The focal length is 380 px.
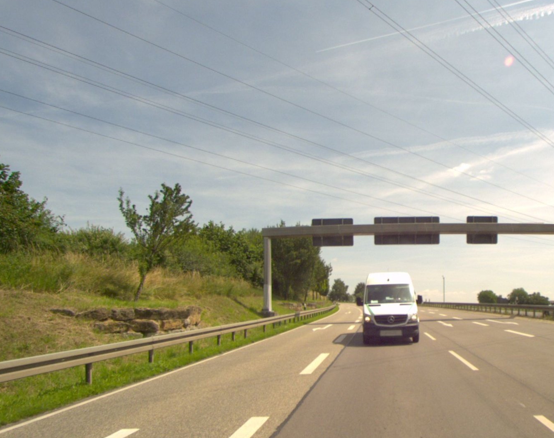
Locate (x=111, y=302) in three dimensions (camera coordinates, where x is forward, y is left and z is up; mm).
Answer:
(16255, 6023, -3296)

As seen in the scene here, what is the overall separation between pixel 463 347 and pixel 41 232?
1627cm

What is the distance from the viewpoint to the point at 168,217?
18143 millimetres

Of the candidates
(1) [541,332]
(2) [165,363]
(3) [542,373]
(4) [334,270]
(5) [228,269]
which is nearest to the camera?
(3) [542,373]

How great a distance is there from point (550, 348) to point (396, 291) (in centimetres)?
556

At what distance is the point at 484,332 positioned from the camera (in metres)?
14.7

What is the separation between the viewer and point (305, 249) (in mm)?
37795

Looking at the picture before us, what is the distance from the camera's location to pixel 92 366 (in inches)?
322

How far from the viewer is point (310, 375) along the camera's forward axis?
26.6 feet

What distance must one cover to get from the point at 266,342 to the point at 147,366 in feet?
17.9

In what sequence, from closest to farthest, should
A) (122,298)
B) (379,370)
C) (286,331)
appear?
(379,370) < (122,298) < (286,331)

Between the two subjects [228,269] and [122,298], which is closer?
[122,298]

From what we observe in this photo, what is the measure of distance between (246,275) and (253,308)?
7365mm

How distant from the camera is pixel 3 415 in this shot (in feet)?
23.0

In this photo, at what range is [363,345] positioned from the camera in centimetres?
1239

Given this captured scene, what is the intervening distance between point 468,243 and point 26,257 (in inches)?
937

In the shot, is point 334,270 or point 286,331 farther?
point 334,270

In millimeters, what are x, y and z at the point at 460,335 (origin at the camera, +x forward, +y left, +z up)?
(13871, -7515, -4622)

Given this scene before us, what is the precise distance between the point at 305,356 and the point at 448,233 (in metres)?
17.9

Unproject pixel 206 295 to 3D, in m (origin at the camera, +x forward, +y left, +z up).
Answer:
(23.59, 3.94, -4.49)

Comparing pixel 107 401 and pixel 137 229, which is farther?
pixel 137 229

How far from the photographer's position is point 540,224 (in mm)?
22838

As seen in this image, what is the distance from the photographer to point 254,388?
727 centimetres
